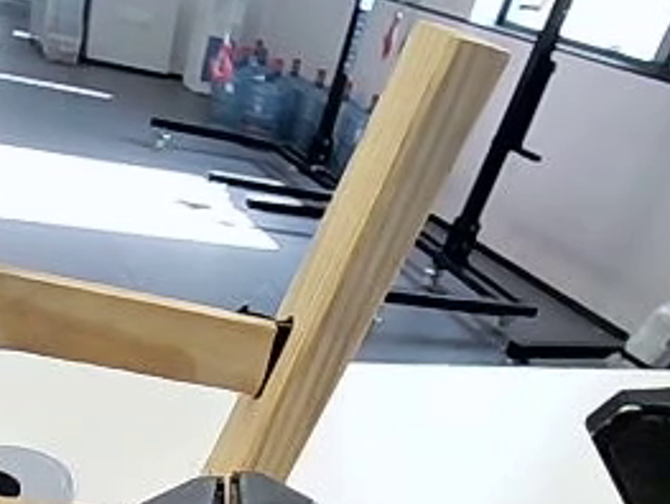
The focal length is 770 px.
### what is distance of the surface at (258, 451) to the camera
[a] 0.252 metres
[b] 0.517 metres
a

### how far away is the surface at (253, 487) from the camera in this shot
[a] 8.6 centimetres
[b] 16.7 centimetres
a

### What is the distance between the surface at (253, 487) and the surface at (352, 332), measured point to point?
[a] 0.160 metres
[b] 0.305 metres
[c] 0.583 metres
a

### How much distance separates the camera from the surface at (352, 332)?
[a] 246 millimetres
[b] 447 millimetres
a

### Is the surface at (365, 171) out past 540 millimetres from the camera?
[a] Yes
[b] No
b

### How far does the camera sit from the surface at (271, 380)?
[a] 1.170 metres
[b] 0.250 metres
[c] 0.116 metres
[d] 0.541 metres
b

